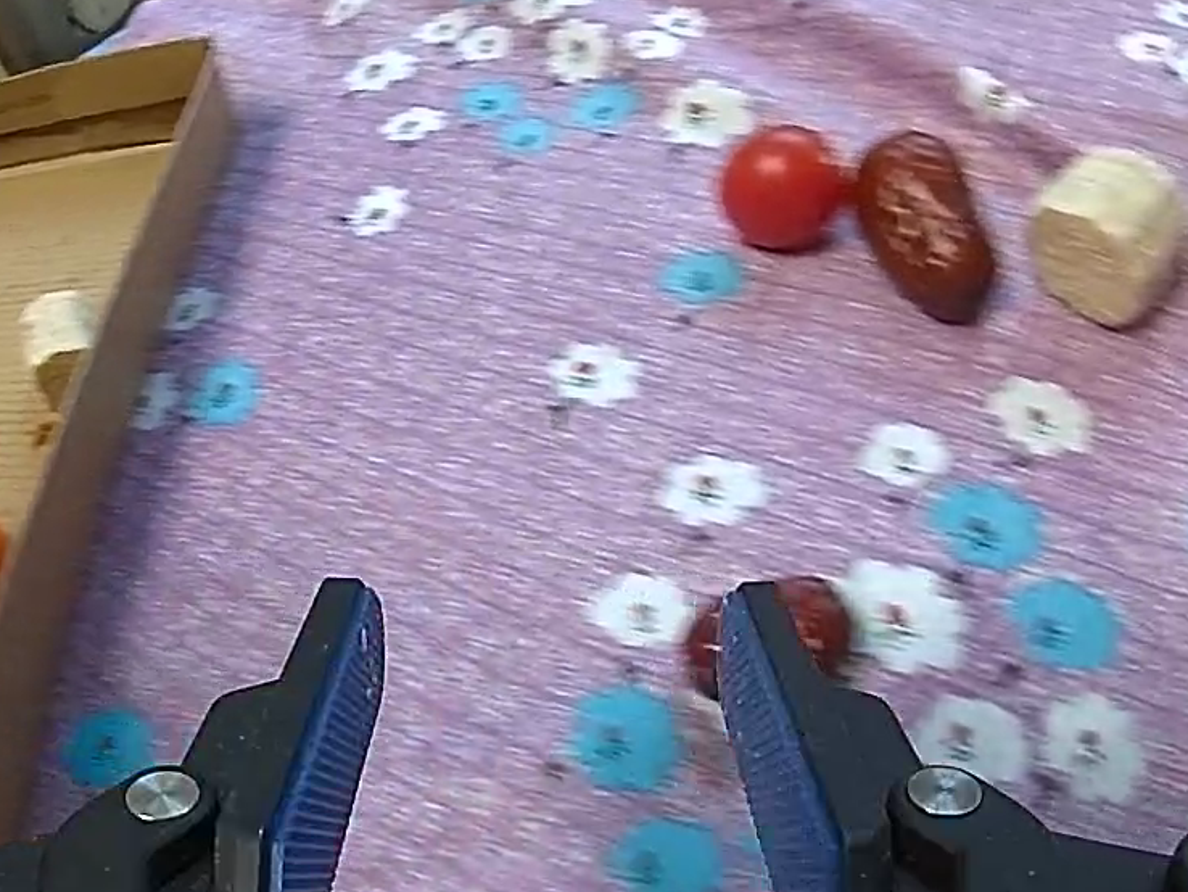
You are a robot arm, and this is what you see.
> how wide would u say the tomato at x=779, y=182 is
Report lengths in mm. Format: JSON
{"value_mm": 30}
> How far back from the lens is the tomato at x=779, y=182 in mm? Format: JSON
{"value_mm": 231}
